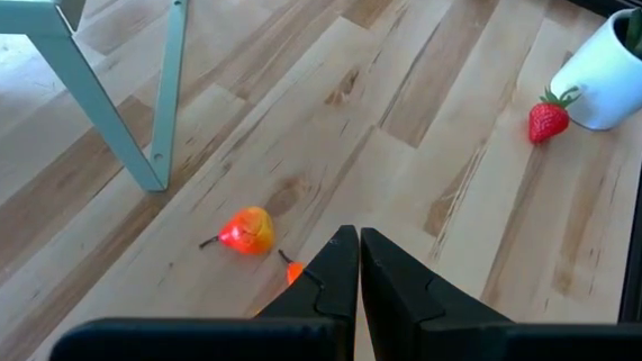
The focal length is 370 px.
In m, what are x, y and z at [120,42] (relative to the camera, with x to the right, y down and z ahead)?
(-0.175, -0.121, 0.317)

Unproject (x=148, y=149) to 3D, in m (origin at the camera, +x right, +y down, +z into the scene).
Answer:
(-0.129, -0.024, 0.272)

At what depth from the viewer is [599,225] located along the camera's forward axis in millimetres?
291

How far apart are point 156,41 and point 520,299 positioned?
360mm

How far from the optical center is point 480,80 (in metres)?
0.350

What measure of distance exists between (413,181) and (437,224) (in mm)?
38

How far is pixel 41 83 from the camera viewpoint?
0.287m

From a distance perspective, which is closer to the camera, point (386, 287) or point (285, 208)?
point (386, 287)

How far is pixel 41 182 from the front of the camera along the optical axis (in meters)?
0.250

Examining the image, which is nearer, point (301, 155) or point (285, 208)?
point (285, 208)

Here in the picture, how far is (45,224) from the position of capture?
0.237m

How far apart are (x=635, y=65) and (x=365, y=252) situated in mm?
321

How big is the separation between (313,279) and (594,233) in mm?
309

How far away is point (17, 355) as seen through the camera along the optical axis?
0.663 feet

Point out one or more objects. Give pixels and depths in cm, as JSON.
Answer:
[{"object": "white cup", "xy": [618, 69], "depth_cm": 28.9}, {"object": "strawberry", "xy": [545, 118], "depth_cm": 30.9}]

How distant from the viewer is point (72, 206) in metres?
0.245

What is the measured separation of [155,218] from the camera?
0.249 m
